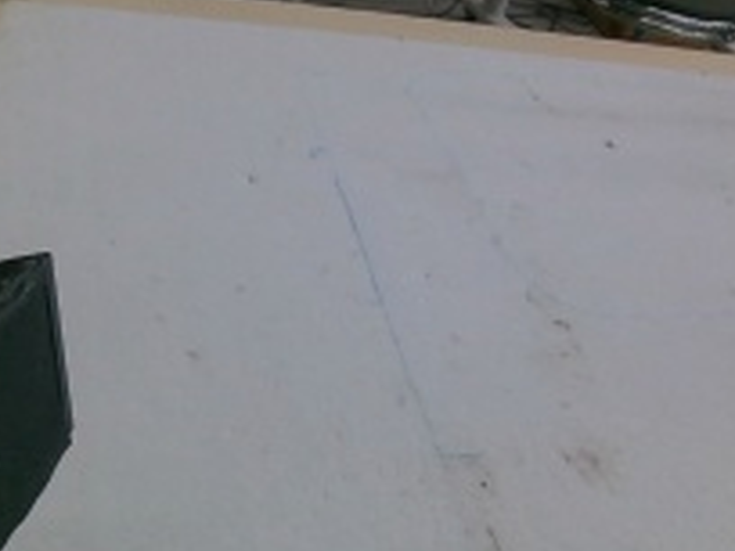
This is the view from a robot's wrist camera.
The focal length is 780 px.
depth order the point at <178, 55> vs the point at <664, 498> - farther: The point at <178, 55>
the point at <257, 37> distance from viewpoint: 38.0cm
depth to the point at <250, 142>: 30.8cm
Euclidean distance the point at <178, 55> to the point at <610, 487>: 25.7cm
